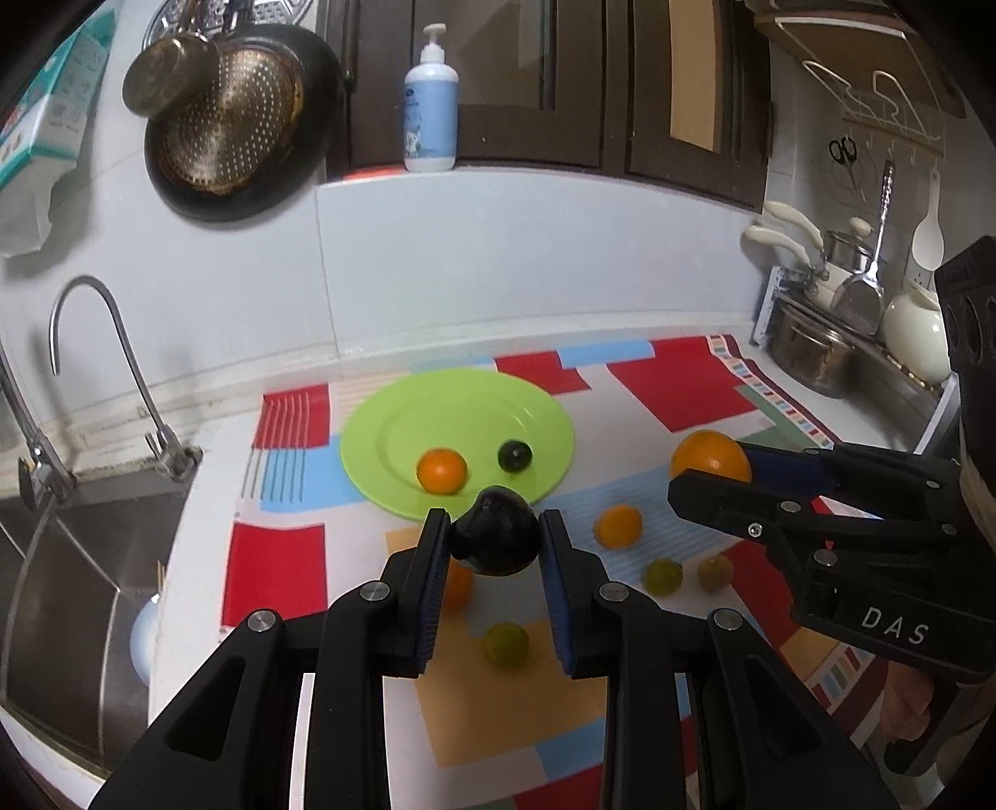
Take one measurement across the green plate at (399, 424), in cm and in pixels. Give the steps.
True size ≈ 21.9 cm
Edges: (341, 460), (572, 424)
Size in pixels = √((572 - 341)² + (460 - 424)²) = 234 px
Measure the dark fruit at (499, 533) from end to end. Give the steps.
True size ≈ 2.7 cm
Edges: (469, 568), (527, 503)
Size in pixels = √((527 - 469)² + (568 - 503)²) = 87 px
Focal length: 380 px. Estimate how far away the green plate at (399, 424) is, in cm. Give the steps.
Depth = focal length · true size / size in pixels = 380 · 21.9 / 234 = 35.6 cm
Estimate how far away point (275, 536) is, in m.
0.27
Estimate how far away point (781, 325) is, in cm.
52.0
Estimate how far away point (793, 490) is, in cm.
11.7
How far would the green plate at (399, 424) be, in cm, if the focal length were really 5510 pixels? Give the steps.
Depth = focal length · true size / size in pixels = 5510 · 21.9 / 234 = 515.7 cm
